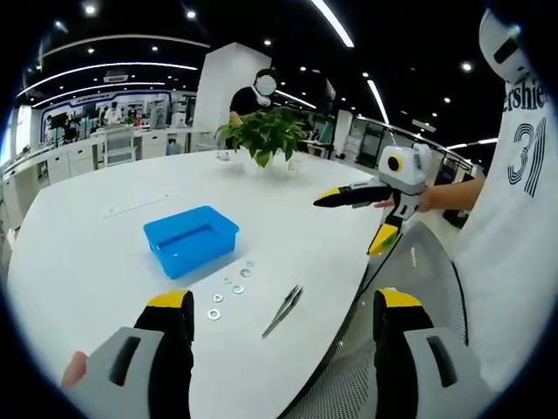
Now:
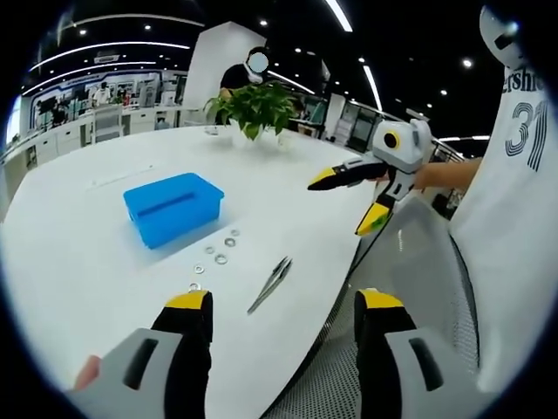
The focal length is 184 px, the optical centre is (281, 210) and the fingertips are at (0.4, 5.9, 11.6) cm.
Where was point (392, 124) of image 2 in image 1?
[396, 146]
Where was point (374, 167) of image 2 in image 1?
[379, 189]
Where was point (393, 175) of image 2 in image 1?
[398, 199]
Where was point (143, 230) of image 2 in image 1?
[164, 261]
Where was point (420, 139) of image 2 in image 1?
[422, 161]
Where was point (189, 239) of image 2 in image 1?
[207, 270]
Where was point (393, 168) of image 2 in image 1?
[397, 191]
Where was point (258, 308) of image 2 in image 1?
[271, 332]
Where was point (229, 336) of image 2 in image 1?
[245, 357]
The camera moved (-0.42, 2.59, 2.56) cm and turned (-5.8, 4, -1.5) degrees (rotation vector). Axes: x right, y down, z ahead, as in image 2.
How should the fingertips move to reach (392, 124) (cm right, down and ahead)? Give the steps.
Same point in image 1: (396, 146)
Lens distortion: too large to triangulate
Depth by eye ≈ 20.8 cm
Right of the camera ≈ 16.0 cm
Down from the camera ≈ -12.4 cm
From the fingertips = (right, down, depth) − fingertips = (16.0, -12.4, 20.8) − (0.4, 5.9, 11.6) = (15.6, -18.3, 9.2) cm
Between the fingers? no
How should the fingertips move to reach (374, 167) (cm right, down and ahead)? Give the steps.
Same point in image 1: (379, 189)
Lens distortion: too large to triangulate
Depth by eye ≈ 25.2 cm
Right of the camera ≈ 14.3 cm
Down from the camera ≈ -6.6 cm
From the fingertips = (right, down, depth) − fingertips = (14.3, -6.6, 25.2) − (0.4, 5.9, 11.6) = (13.9, -12.5, 13.6) cm
Between the fingers? no
